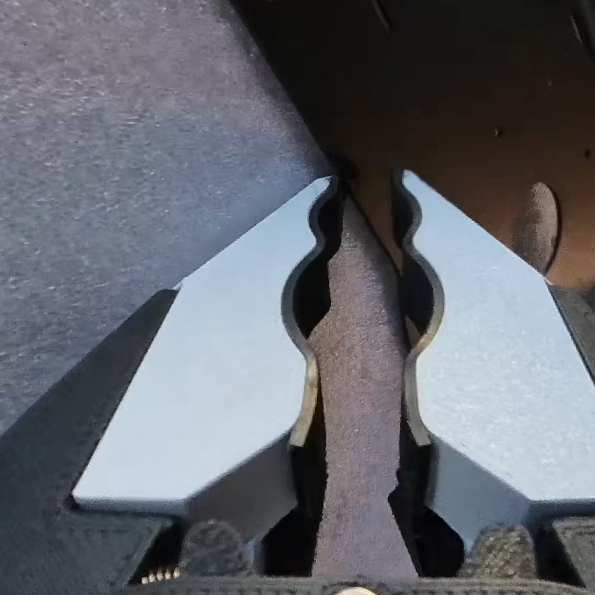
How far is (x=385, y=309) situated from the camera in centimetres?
17.1

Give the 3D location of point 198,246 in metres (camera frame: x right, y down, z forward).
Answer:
(-0.020, -0.012, 0.121)

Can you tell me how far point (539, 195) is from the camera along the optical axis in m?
0.219

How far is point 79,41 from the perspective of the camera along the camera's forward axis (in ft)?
0.326

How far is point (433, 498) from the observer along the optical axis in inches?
2.96

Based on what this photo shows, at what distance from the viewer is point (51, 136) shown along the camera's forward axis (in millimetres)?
98

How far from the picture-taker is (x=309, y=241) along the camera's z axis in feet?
0.348

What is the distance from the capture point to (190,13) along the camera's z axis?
0.373ft

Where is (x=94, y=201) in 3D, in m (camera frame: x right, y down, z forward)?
(-0.035, -0.018, 0.104)

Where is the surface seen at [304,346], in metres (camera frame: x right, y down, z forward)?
(0.002, 0.006, 0.086)

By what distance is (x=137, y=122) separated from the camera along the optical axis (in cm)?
10.9

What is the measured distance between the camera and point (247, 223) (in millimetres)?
130
